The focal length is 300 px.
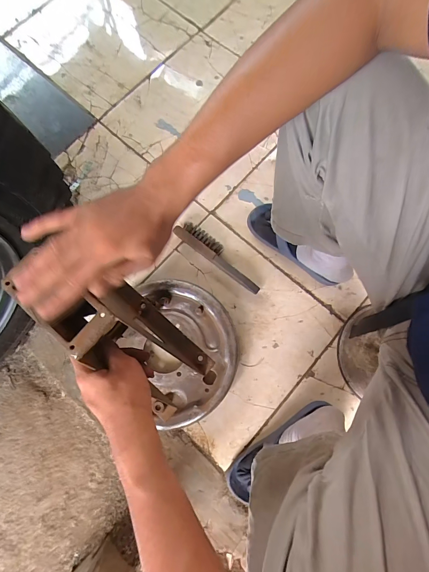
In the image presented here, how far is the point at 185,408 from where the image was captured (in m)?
0.598

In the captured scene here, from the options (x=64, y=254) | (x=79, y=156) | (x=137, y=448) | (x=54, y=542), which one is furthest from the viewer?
(x=79, y=156)

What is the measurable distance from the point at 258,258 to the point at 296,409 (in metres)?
0.338

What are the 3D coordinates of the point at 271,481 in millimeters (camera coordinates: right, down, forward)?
(77, 265, 406)

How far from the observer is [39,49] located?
78.9cm

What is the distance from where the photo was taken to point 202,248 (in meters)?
0.680

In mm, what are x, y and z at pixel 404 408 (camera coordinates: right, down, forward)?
(223, 144, 351)

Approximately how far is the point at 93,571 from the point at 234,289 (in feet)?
1.824

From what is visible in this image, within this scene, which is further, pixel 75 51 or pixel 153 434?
pixel 75 51

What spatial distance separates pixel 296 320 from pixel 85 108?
750mm

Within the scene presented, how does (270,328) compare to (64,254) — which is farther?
(270,328)

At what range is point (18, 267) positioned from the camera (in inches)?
11.61

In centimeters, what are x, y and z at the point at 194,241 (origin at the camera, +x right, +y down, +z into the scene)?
(-4.4, -10.2, 68.0)

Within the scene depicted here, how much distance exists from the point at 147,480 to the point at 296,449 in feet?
0.977

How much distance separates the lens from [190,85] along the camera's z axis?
2.510ft

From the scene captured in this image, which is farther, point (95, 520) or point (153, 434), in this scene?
point (95, 520)

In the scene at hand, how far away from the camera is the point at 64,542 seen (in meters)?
0.586

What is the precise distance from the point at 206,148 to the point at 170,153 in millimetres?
36

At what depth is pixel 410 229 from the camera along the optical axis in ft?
1.131

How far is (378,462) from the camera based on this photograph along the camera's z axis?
0.943ft

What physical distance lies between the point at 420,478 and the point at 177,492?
0.217 metres

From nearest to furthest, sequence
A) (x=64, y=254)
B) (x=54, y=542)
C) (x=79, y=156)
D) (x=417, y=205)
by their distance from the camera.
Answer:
(x=64, y=254), (x=417, y=205), (x=54, y=542), (x=79, y=156)

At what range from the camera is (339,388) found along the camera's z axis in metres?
0.632
